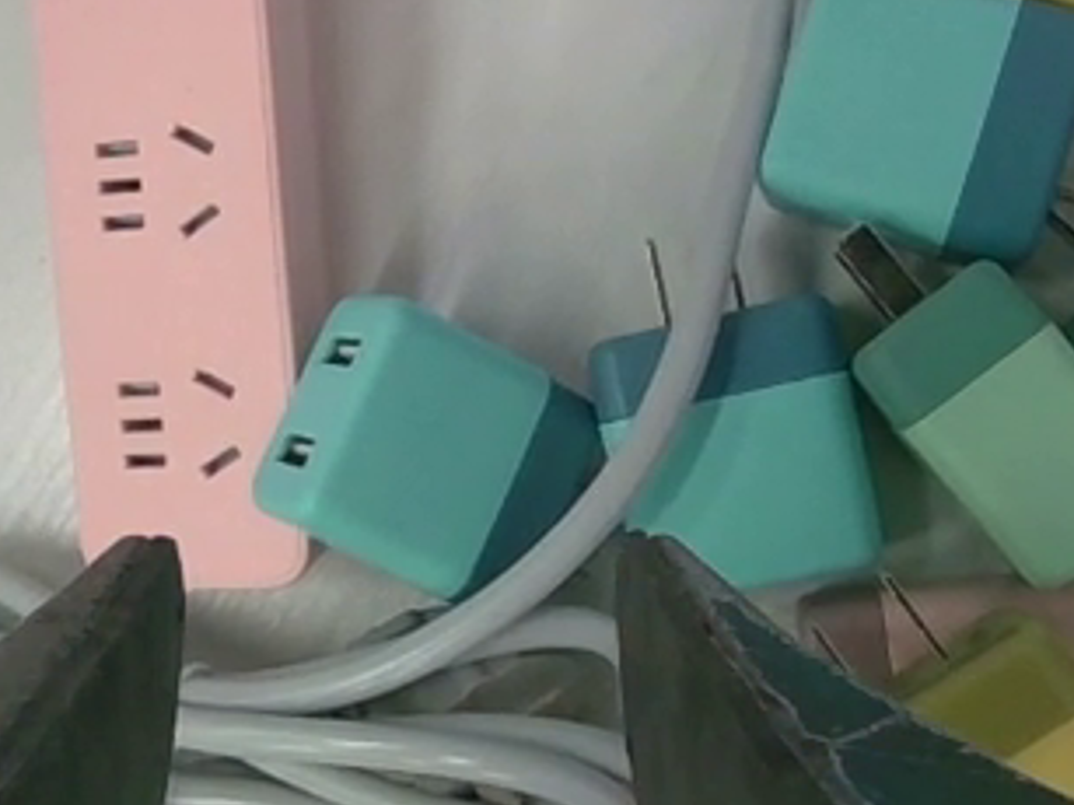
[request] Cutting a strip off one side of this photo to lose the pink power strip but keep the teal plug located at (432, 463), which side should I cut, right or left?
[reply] Left.
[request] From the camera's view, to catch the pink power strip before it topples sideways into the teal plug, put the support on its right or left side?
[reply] Right.
